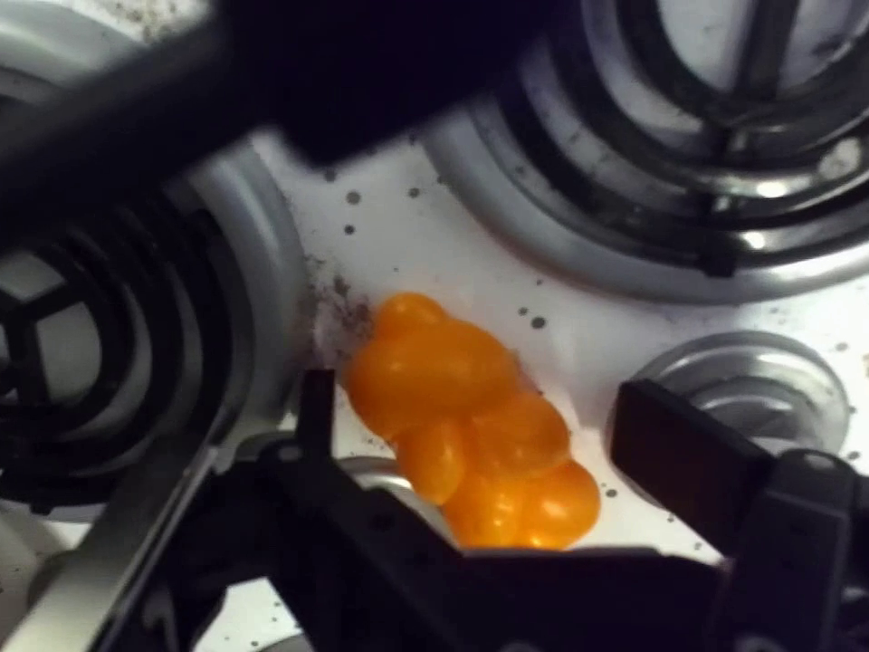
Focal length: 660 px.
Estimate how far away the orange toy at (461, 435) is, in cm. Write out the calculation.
Physical size ≈ 3.4 cm
Endpoints: (408, 478), (525, 386)
Size in the image = sqrt((525 - 408)^2 + (478 - 386)^2) = 149 px
Distance = focal length * physical size / size in the image = 660 * 3.4 / 149 = 15.1 cm
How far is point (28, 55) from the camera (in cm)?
12.8
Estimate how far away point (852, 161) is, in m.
0.116
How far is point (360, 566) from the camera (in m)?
0.088
